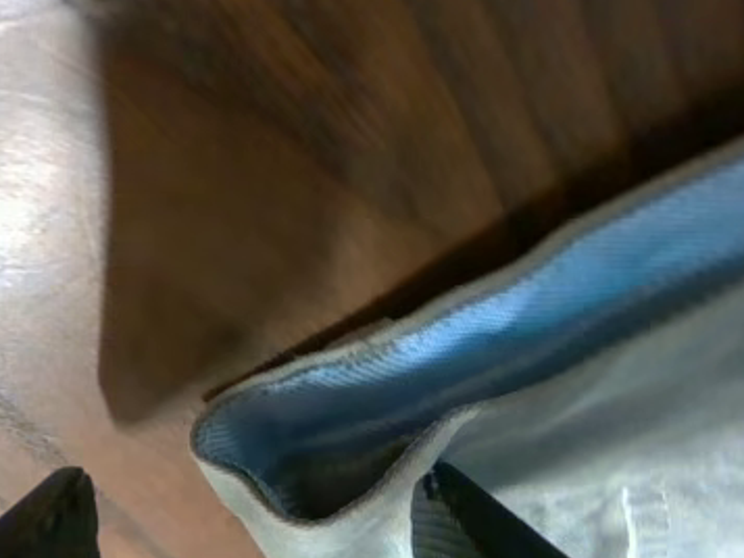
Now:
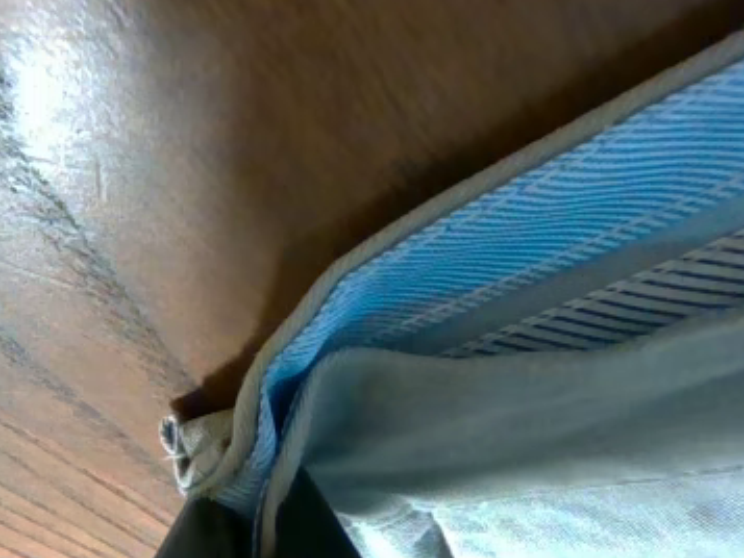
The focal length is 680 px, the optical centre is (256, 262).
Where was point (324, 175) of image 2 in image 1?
[162, 342]
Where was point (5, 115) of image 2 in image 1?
out of view
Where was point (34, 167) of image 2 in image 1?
out of view
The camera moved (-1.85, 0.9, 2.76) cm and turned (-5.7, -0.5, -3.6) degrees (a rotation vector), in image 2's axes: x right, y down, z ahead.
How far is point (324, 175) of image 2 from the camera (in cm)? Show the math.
Same point in image 1: (162, 342)
Lens distortion: small
Corrected for the turn = (162, 342) rotated by (5.7, 0.5, 3.6) degrees = (166, 268)
Shift in x = 166 - 324 = -158 px
Pixels from centre = 166 - 256 = -90 px
Depth = (focal length * move right - pixels from centre * move ahead) / shift = (680 * (-1.85) - (-90) * 2.76) / (-158) = (-1258 - (-248.4)) / (-158) = -1009.6 / (-158) = 6.4 cm
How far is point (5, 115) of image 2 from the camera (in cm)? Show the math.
Same point in image 1: out of view, so can't triangulate
Depth by eye ≈ 6.0 cm
